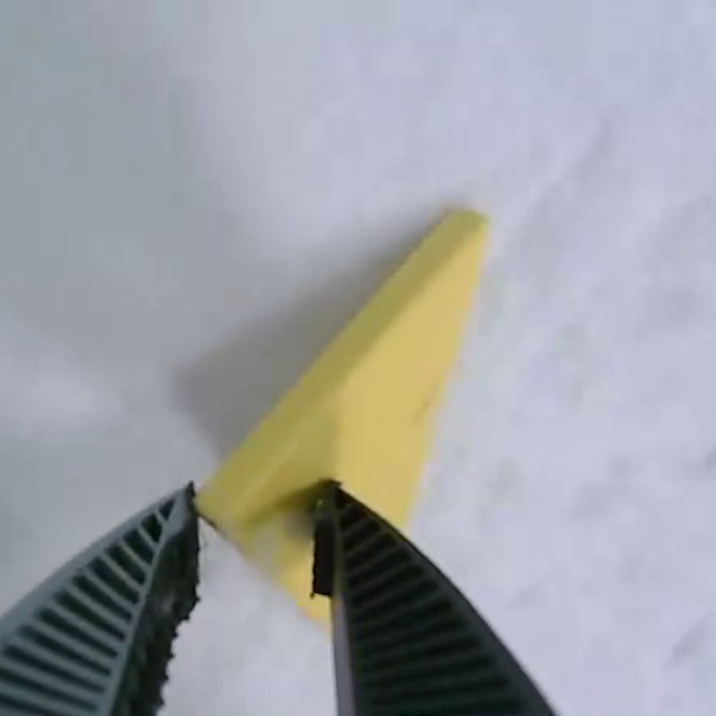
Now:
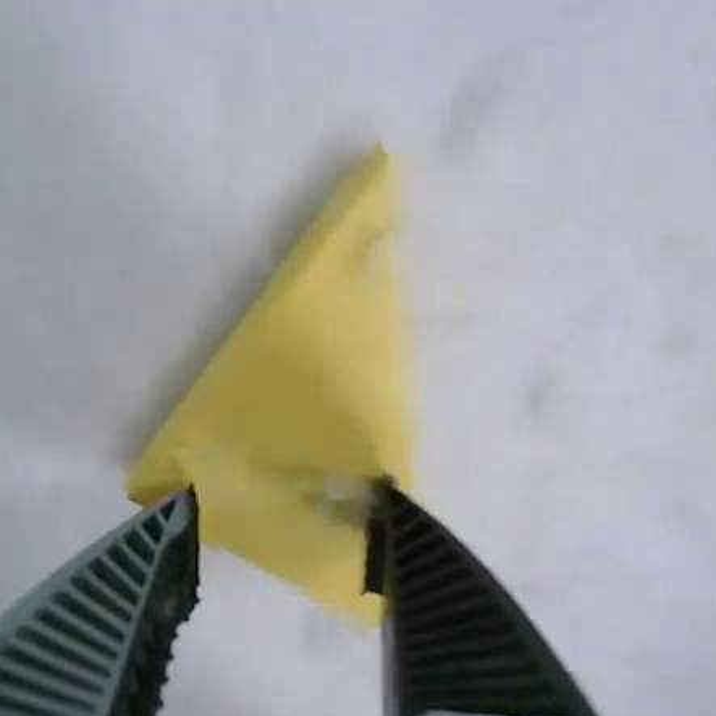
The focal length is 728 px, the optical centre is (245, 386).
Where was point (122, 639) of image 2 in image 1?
on the gripper
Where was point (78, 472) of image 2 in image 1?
[296, 610]
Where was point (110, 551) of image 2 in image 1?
on the gripper
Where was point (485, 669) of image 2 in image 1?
on the gripper
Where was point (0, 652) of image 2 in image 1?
on the gripper
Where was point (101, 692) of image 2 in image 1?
on the gripper
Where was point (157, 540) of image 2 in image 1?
on the gripper
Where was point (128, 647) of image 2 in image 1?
on the gripper
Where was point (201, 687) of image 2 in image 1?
out of view
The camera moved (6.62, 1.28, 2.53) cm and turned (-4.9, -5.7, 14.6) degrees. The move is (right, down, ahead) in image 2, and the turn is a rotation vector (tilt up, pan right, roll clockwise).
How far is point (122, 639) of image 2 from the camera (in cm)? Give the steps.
In image 1: it moves with the camera, so can't triangulate
Depth by eye: about 9.3 cm
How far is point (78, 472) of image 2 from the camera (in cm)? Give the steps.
In image 1: (296, 610)
Lens distortion: small
Corrected for the turn = (296, 610) rotated by (4.9, 5.7, -14.6) degrees = (414, 518)
Parallax in x = 414 - 78 = 336 px
Pixels from centre = 414 - 245 = 169 px
Depth = (focal length * move right - pixels from centre * move ahead) / parallax = (728 * 6.62 - 169 * 2.53) / 336 = (4819.36 - 427.57) / 336 = 4391.79 / 336 = 13.1 cm
